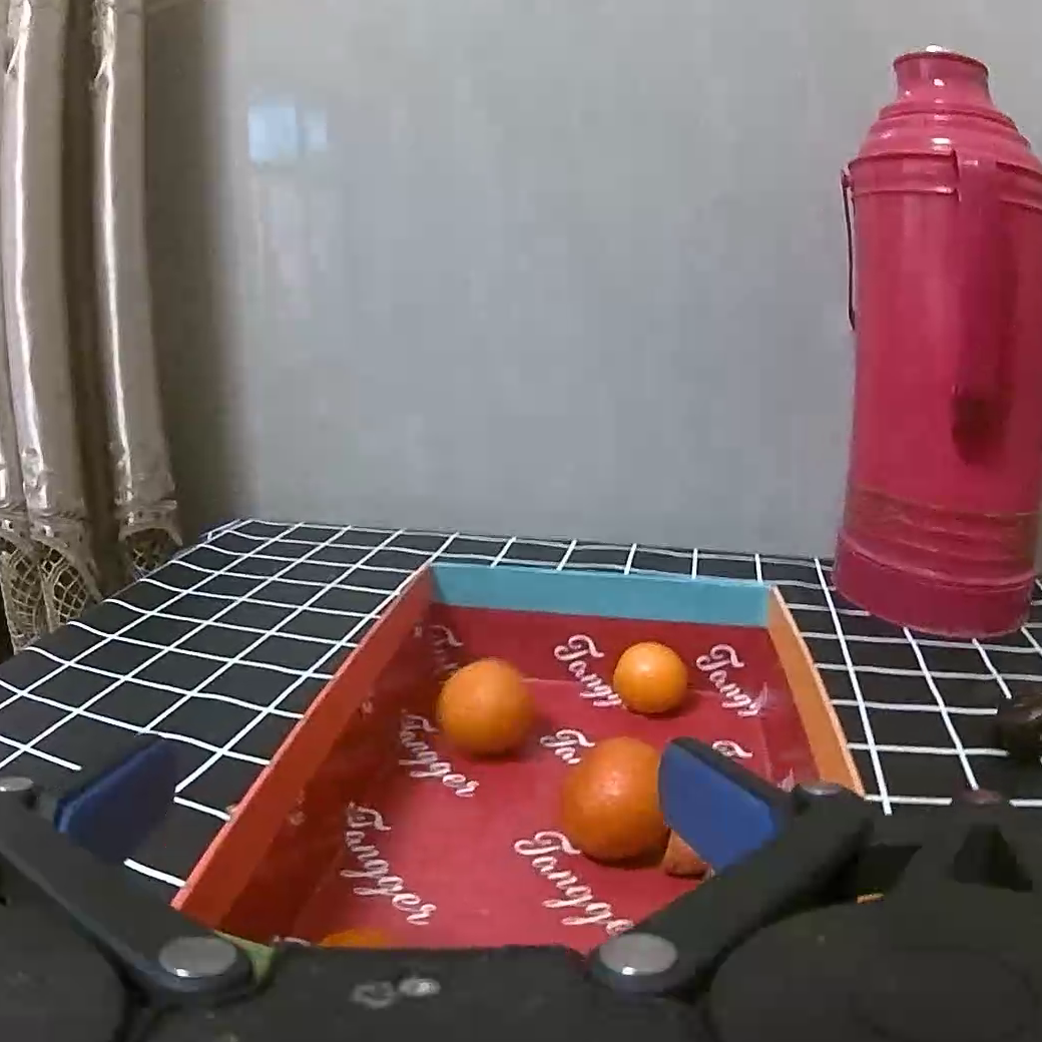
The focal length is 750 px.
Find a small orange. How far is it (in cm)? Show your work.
Position in the image: (486, 706)
Edges: (463, 666), (506, 751)
Apparent span = sqrt((506 - 463)^2 + (751 - 666)^2) = 95 px
True span ≈ 3.8 cm
Distance from the camera = focal length * true span / apparent span = 750 * 3.8 / 95 = 30.0 cm
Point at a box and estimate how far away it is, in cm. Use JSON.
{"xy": [391, 838], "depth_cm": 25.4}
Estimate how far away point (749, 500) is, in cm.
53.2
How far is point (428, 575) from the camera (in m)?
0.347
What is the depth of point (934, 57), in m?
0.291
